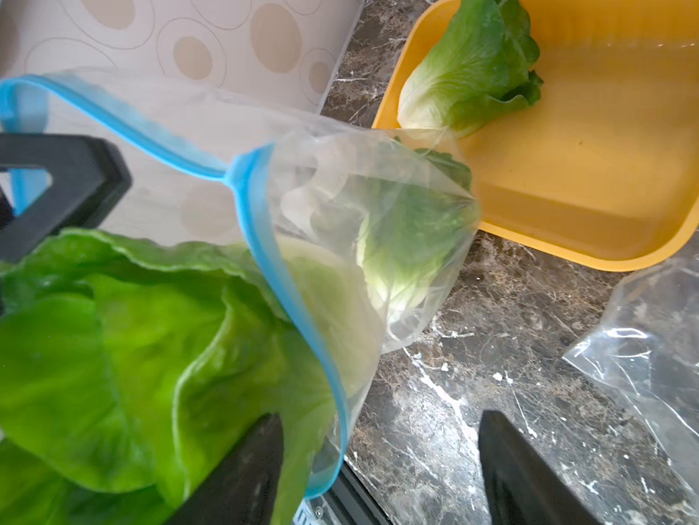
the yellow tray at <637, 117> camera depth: 0.315 m.
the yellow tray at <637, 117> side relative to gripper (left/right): Right.
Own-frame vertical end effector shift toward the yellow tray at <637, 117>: Up.
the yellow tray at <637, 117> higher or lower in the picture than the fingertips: Higher.
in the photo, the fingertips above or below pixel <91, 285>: Below.
